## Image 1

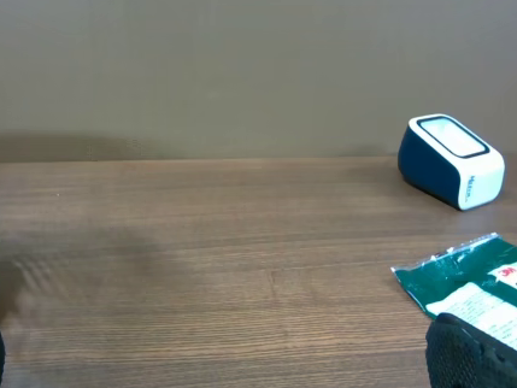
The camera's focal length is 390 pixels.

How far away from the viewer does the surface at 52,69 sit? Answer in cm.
The photo places the surface at 52,69 at a depth of 53.1 cm.
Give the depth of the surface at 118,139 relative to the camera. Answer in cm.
Measured from the camera, the surface at 118,139 is 59.6 cm away.
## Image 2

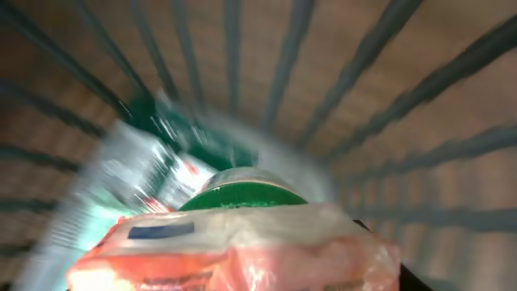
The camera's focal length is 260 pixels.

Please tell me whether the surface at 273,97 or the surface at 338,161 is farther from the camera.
Out of the surface at 273,97 and the surface at 338,161, the one further from the camera is the surface at 338,161.
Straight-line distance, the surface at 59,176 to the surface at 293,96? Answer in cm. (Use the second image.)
Going straight from the surface at 59,176 to the surface at 293,96 covers 19.9 cm.
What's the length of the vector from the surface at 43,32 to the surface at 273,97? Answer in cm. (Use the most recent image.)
As the crow flies, the surface at 43,32 to the surface at 273,97 is 14.7 cm.
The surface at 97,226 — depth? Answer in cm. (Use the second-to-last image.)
The depth of the surface at 97,226 is 43.3 cm.
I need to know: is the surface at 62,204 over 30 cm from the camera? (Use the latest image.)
No.
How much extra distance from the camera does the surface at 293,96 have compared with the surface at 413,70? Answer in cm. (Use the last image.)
Depth-wise, the surface at 293,96 exceeds the surface at 413,70 by 6.3 cm.
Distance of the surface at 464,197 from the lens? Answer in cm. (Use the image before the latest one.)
From where the picture was taken, the surface at 464,197 is about 51.2 cm away.
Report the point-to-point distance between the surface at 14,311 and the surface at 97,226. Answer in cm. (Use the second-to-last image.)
The surface at 14,311 and the surface at 97,226 are 13.8 cm apart.
